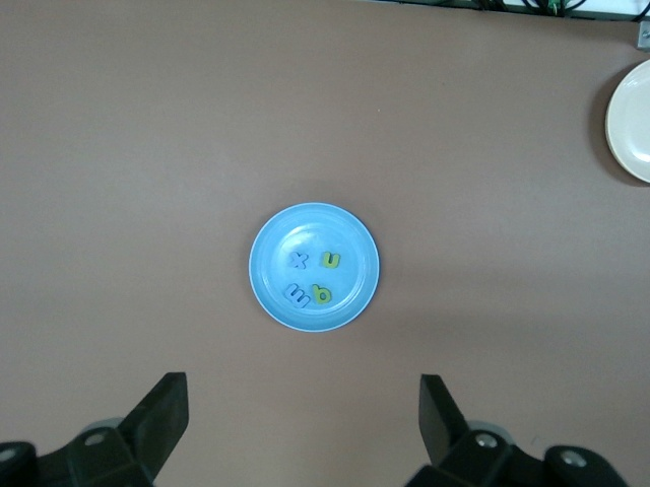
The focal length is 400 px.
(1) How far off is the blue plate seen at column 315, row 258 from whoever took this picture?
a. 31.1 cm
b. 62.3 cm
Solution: b
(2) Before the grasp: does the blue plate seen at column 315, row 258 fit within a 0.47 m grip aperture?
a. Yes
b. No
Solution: a
